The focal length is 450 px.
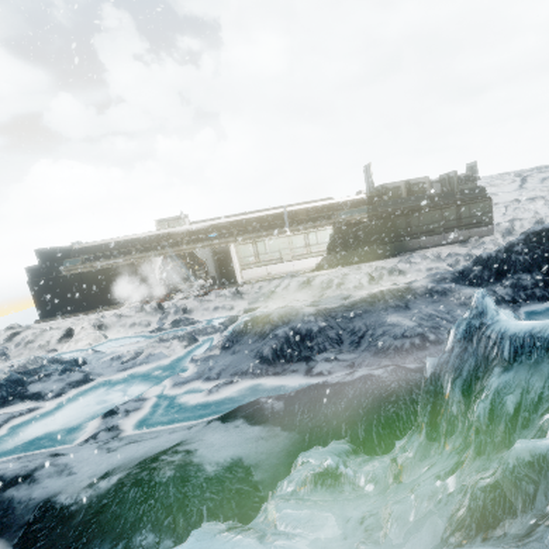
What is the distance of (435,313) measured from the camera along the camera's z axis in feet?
50.9

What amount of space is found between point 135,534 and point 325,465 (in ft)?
10.9

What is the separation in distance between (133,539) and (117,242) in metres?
30.5

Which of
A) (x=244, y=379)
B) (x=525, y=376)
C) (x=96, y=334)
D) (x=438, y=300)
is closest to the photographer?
(x=525, y=376)

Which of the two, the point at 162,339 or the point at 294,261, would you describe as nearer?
the point at 162,339

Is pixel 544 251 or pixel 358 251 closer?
pixel 544 251

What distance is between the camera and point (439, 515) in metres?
3.76

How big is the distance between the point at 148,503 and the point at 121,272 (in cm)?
2685

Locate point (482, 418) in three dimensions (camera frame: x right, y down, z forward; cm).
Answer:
(197, 137, 393)

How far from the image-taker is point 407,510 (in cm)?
418

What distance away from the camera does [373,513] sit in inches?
188

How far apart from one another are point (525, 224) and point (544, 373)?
33.0 metres

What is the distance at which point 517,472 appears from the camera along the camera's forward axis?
294 centimetres

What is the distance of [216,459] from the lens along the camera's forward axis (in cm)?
843

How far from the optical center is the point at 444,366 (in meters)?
4.88

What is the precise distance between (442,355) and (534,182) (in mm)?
52122

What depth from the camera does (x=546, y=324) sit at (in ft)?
13.3

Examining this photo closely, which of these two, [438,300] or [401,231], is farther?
[401,231]

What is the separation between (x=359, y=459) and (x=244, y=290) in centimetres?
2360

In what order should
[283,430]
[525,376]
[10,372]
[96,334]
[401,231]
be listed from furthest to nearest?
1. [401,231]
2. [96,334]
3. [10,372]
4. [283,430]
5. [525,376]

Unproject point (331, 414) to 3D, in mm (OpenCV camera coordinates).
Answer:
(1190, 2919, 8952)

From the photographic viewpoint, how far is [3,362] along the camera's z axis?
25538 millimetres

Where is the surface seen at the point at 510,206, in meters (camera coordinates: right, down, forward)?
(21.59, -6.13, 39.85)
